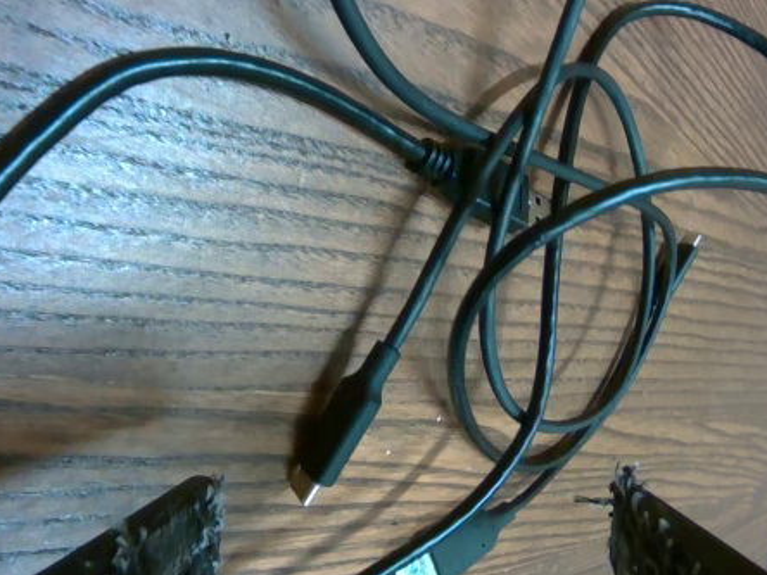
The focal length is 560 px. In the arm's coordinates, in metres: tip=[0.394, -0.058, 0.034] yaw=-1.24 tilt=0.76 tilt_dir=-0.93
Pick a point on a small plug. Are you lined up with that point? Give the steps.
Small plug: pixel (327, 446)
Spot straight below the gripper: (283, 421)
Error right in the picture ≈ 0.006 m
Error up in the picture ≈ -0.005 m
Picture right, in the arm's axes = (cos(yaw), sin(yaw)) = (cos(-1.24), sin(-1.24)) = (0.325, -0.946)
Picture up, in the arm's axes = (-sin(yaw), cos(yaw)) = (0.946, 0.325)
Move = error right × picture right + error up × picture up = 0.006 × (0.325, -0.946) + (-0.005) × (0.946, 0.325) = (-0.003, -0.007) m
Target = tip + move = (0.394, -0.058) + (-0.003, -0.007) = (0.391, -0.065) m
Length of the move = √((-0.003)² + (-0.007)²) = 0.008 m
Lined up (within 0.02 m)? 0.008 < 0.02, so yes
